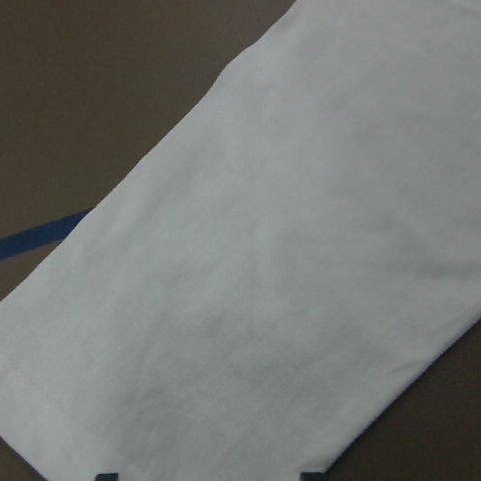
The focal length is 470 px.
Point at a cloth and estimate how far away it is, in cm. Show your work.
Position in the image: (294, 253)
Endpoints: (165, 137), (413, 380)
Size in pixels = √((413 - 165)² + (380 - 137)²) = 347 px
True size ≈ 14.4 cm
Distance = focal length × true size / size in pixels = 470 × 14.4 / 347 = 19.5 cm
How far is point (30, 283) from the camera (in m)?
0.19
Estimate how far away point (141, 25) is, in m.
0.25
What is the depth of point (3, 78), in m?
0.24
